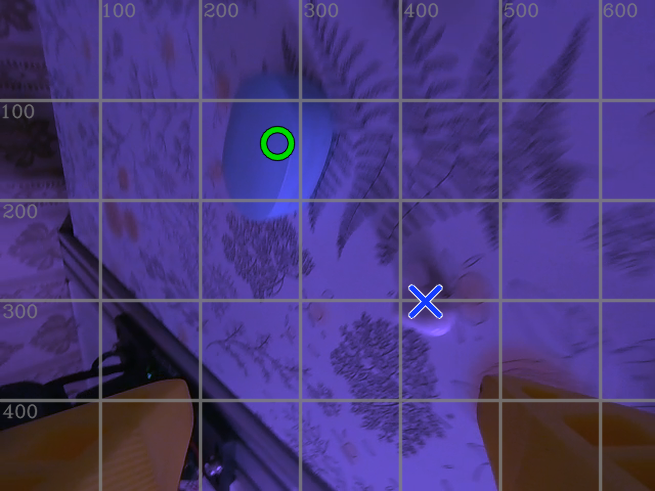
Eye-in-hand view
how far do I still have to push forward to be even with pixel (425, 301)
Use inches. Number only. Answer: 2.1
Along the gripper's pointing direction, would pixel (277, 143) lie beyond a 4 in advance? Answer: Nope.
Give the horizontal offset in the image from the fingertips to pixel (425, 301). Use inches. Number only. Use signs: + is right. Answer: +1.3
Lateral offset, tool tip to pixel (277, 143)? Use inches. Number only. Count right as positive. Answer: -0.8
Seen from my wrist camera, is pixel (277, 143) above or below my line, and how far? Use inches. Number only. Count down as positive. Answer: -1.7
